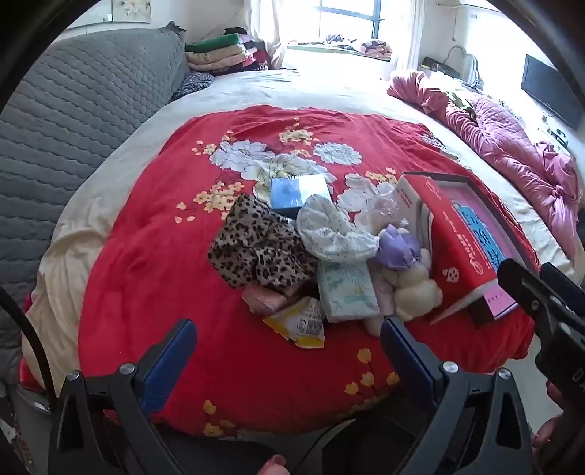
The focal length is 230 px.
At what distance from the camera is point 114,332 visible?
20.2cm

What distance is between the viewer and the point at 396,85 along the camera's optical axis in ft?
2.796

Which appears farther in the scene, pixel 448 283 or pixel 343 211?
pixel 343 211

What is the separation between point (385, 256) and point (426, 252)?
58mm

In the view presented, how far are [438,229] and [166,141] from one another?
674 millimetres

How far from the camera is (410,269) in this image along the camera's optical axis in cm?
20.9

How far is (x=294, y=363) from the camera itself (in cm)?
21.0

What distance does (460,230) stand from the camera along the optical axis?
20.9 cm

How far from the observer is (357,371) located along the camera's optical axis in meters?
0.208

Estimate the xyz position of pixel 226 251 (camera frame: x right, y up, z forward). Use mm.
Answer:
(-62, 4, 213)

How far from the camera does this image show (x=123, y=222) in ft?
1.040

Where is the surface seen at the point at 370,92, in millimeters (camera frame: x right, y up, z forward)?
(441, 896, 933)

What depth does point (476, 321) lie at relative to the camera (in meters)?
0.222

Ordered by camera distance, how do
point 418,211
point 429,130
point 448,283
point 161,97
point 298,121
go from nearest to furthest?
point 448,283, point 418,211, point 298,121, point 429,130, point 161,97

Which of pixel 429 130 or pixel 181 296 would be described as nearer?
pixel 181 296

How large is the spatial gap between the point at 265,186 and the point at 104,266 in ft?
0.995

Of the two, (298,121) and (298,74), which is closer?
(298,121)

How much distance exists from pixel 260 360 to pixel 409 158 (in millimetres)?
525

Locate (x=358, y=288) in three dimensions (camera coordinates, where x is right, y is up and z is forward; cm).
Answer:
(6.5, -3.1, 20.7)

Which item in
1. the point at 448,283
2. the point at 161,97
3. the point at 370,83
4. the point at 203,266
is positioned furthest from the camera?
the point at 370,83

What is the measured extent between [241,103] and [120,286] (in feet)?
2.519

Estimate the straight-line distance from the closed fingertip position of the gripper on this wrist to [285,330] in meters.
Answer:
0.098

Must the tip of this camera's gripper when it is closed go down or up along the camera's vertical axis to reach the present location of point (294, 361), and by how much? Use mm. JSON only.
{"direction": "down", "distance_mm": 73}

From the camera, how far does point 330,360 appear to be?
21.3cm

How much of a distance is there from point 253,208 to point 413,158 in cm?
47.1

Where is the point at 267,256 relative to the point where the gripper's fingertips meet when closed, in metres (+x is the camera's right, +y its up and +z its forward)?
(-0.020, 0.034, 0.074)

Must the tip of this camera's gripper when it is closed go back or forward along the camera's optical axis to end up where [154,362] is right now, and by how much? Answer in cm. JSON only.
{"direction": "back", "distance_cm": 6.2}
